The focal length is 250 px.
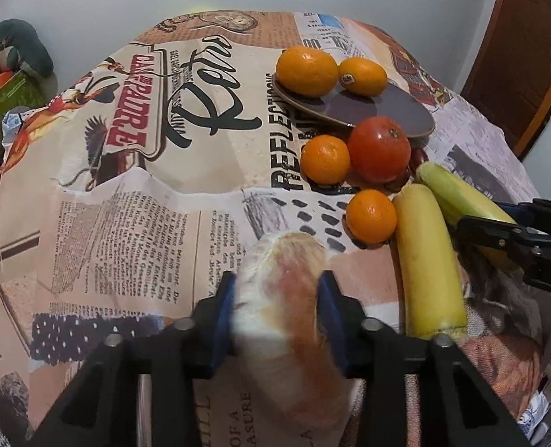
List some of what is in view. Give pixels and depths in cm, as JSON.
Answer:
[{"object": "peeled citrus wedge", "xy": [285, 317], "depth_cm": 10.3}, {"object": "printed tablecloth", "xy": [119, 217], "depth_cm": 13.0}]

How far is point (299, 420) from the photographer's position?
8.6 cm

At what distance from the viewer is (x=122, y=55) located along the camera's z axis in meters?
0.261

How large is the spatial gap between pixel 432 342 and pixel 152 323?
0.119 metres

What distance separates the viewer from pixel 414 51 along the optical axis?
1234mm

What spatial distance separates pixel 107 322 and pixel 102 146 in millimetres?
154

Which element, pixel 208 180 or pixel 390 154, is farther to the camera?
pixel 208 180

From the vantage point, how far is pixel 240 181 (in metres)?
0.174

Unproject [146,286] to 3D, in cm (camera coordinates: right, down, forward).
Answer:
(-6.5, 3.3, 11.1)

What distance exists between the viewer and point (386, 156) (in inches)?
5.96

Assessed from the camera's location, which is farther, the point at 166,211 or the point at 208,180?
the point at 208,180

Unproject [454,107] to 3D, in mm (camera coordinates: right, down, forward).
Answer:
(304, -194, 301)

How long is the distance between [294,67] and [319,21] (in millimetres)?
414

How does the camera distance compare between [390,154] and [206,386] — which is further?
[390,154]

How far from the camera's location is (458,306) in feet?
0.316

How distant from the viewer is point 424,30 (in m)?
1.078

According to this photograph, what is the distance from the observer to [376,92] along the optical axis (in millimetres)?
251

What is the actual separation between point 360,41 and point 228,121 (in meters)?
0.409
